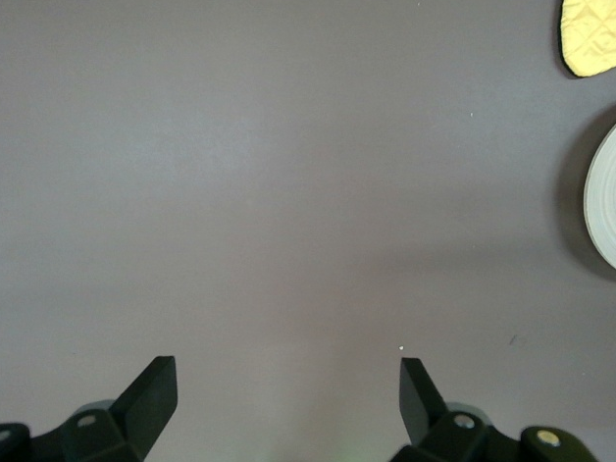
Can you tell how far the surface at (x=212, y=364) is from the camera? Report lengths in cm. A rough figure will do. Approximately 66 centimeters
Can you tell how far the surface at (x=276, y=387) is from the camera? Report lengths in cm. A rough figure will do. Approximately 67 centimeters
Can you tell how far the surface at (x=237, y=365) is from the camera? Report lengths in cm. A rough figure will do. Approximately 66 centimeters
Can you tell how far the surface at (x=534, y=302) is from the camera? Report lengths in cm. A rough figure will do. Approximately 62 centimeters
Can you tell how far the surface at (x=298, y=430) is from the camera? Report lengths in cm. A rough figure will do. Approximately 68 centimeters
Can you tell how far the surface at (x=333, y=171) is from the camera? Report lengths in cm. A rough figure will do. Approximately 60 centimeters
